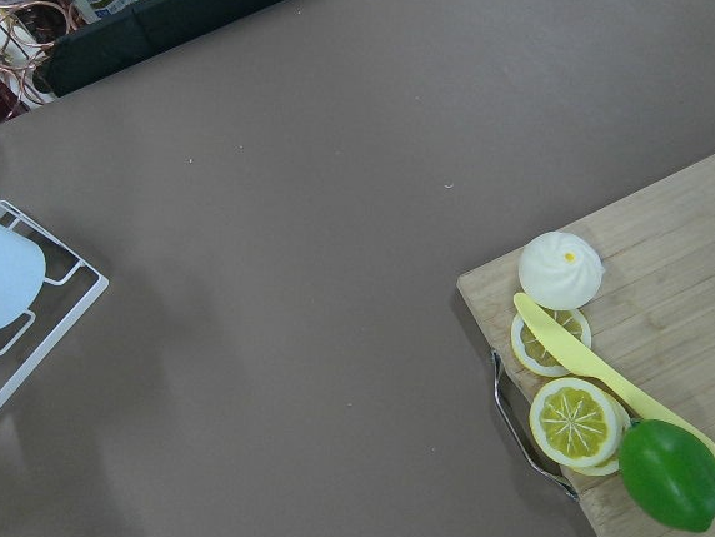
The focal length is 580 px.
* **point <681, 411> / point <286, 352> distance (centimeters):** 29.1
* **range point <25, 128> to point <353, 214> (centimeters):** 33.3
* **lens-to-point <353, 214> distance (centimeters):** 49.6
